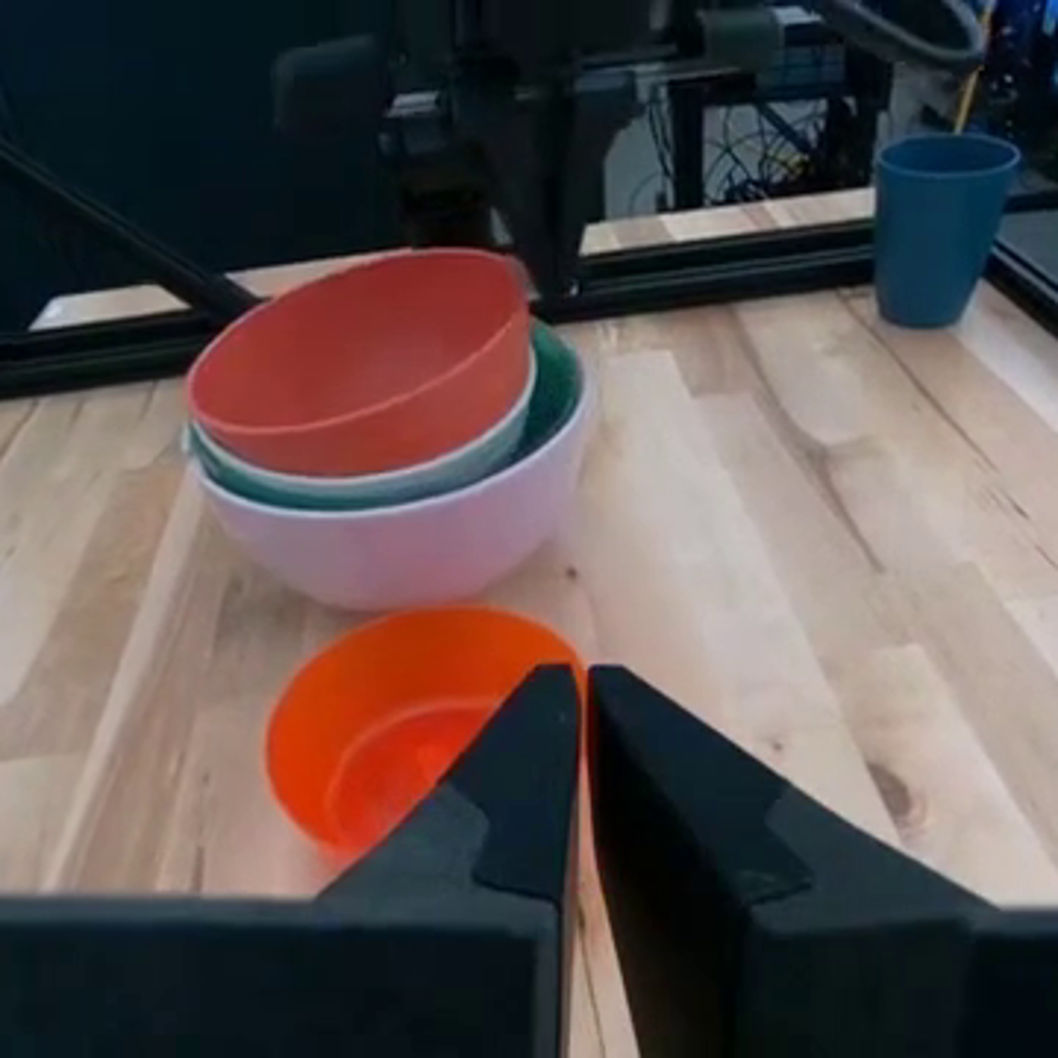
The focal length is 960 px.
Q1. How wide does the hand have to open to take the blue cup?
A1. It measures about 2.6 inches.

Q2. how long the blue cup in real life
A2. I make the blue cup about 4.5 inches.

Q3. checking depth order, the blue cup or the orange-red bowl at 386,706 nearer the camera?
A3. I'd say the orange-red bowl.

